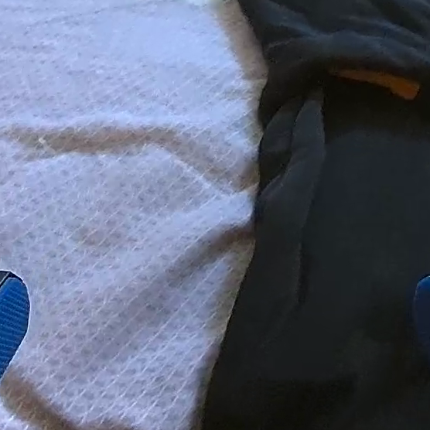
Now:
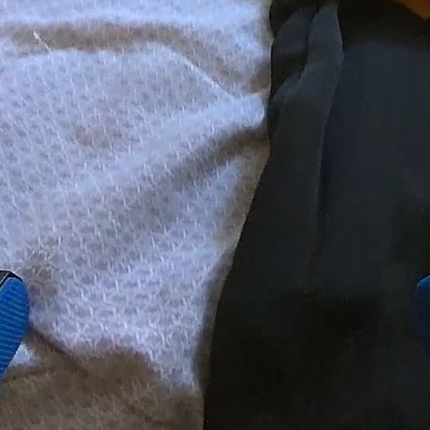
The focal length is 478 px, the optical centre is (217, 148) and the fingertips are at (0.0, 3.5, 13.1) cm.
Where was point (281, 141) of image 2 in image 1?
[262, 242]
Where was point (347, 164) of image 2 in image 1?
[325, 257]
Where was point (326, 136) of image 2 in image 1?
[305, 234]
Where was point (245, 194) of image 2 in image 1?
[233, 286]
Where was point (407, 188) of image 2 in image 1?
[385, 272]
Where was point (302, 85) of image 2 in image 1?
[284, 186]
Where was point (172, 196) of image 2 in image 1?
[167, 293]
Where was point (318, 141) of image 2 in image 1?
[297, 240]
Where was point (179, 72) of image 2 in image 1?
[174, 173]
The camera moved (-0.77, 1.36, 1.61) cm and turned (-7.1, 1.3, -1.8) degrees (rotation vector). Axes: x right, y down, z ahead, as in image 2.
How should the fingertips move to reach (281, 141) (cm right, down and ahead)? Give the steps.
Same point in image 1: (262, 242)
Lens distortion: small
Without the rotation = (262, 242) rotated by (7.1, -1.3, 1.8) degrees = (248, 183)
Parallax in y = 183 − 141 = 42 px
Pixels from centre = 183 − 148 = 35 px
Depth = (focal length × move down − pixels from centre × move ahead) ÷ parallax = (478 × 1.36 − 35 × 1.61) ÷ 42 = (650.08 − 56.35) ÷ 42 = 593.73 ÷ 42 = 14.1 cm
Right of the camera = (x − centre x) × depth ÷ focal length = (281 − 217) × 14.1 ÷ 478 = 1.9 cm
Down from the camera = (y − centre y) × depth ÷ focal length = (141 − 148) × 14.1 ÷ 478 = -0.2 cm
From the fingertips = (right, down, depth) − fingertips = (1.9, -0.2, 14.1) − (0.0, 3.5, 13.1) = (1.9, -3.7, 1.0) cm
If I closed now, would that point be between the fingertips? no
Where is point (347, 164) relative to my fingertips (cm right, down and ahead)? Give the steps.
Same point in image 1: (325, 257)
Lens distortion: small
Without the rotation = (325, 257) rotated by (7.1, -1.3, 1.8) degrees = (309, 199)
Parallax in x = 309 − 347 = -38 px
Pixels from centre = 309 − 217 = 92 px
Depth = (focal length × move right − pixels from centre × move ahead) ÷ parallax = (478 × (-0.77) − 92 × 1.61) ÷ (-38) = (-368.06 − 148.12) ÷ (-38) = -516.18 ÷ (-38) = 13.6 cm
Right of the camera = (x − centre x) × depth ÷ focal length = (347 − 217) × 13.6 ÷ 478 = 3.7 cm
Down from the camera = (y − centre y) × depth ÷ focal length = (164 − 148) × 13.6 ÷ 478 = 0.5 cm
From the fingertips = (right, down, depth) − fingertips = (3.7, 0.5, 13.6) − (0.0, 3.5, 13.1) = (3.7, -3.0, 0.5) cm
If I closed now, would that point be between the fingertips? no
